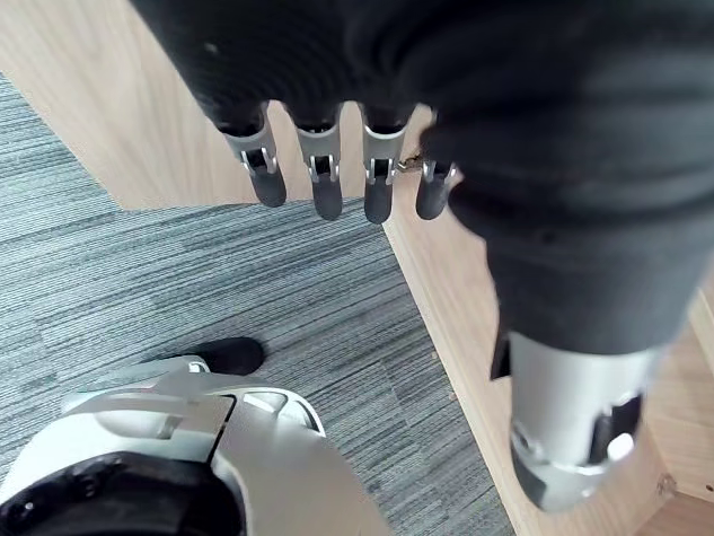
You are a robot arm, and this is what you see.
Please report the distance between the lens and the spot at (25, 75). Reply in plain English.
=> The spot at (25, 75) sits about 26.8 centimetres away.
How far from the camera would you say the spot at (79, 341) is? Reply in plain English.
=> The depth is 52.7 centimetres.
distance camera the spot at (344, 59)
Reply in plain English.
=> Its depth is about 6.1 centimetres.
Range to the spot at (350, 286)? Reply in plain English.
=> The depth is 66.4 centimetres.
